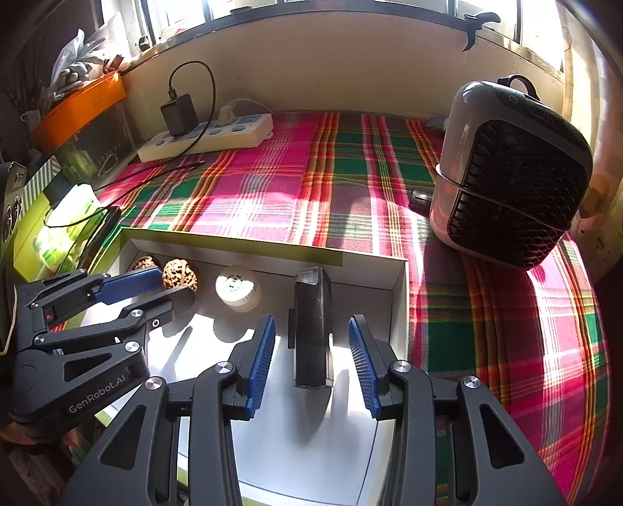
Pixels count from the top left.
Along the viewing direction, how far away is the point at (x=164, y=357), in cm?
Maybe 13.7 cm.
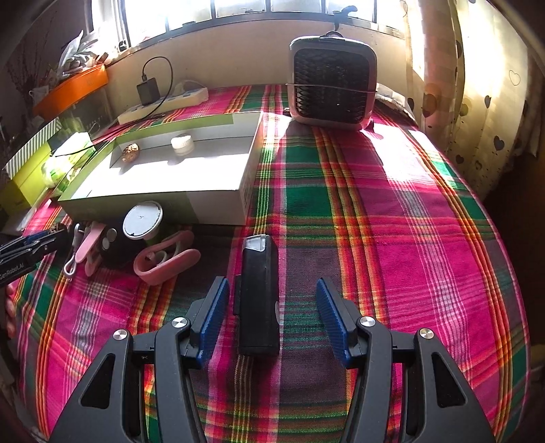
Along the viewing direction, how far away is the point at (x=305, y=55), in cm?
Maybe 18.8 cm.
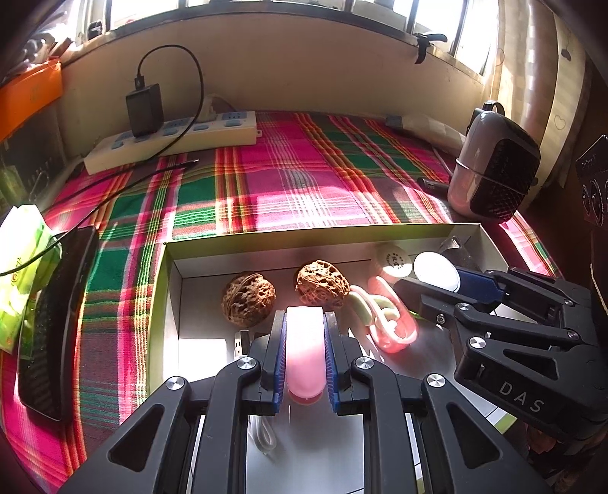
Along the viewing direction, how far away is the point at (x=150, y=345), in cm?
Maybe 7.8 cm.
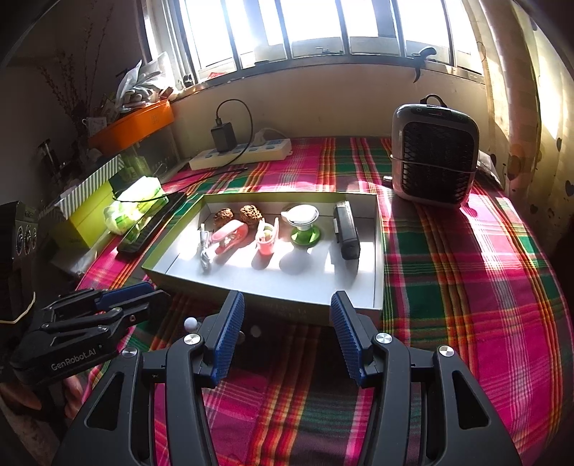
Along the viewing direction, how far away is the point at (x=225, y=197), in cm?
Maybe 29.7 cm.
